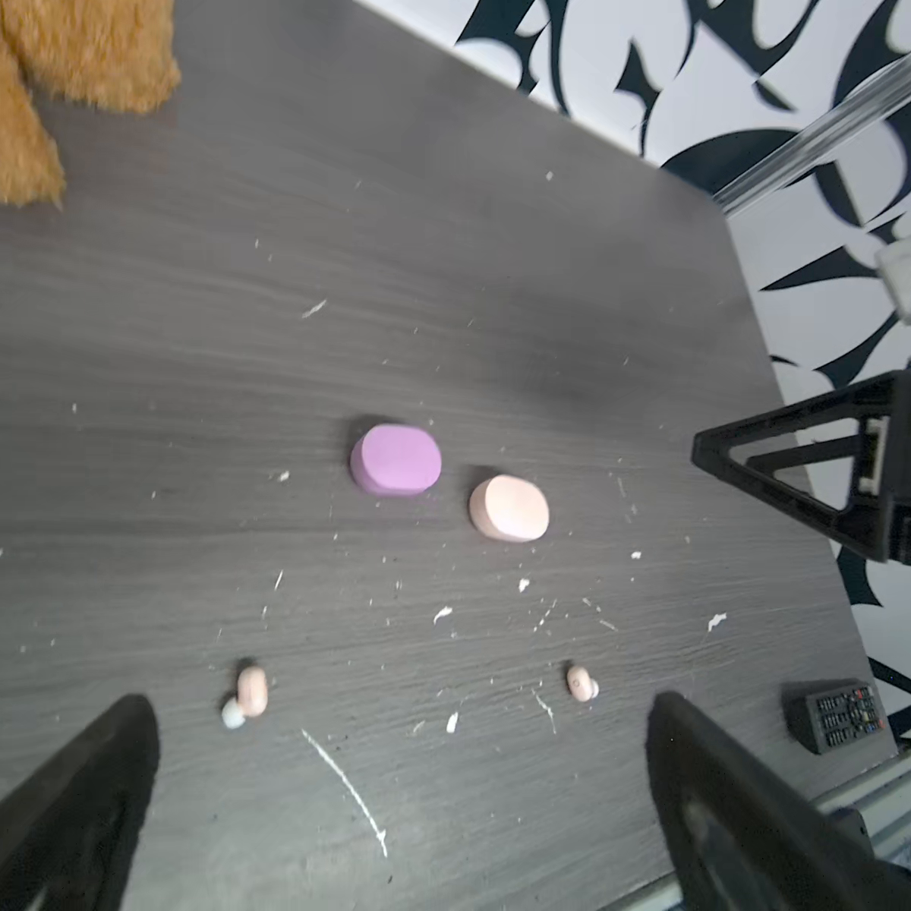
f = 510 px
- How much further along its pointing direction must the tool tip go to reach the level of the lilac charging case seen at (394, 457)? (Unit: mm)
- The axial distance from the jaws to the lilac charging case seen at (394, 457) is 225 mm.
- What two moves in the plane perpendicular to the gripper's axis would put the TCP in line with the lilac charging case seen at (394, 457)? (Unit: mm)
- To center the lilac charging case seen at (394, 457) on the tool axis, the gripper moves 3 mm to the right and 71 mm down.
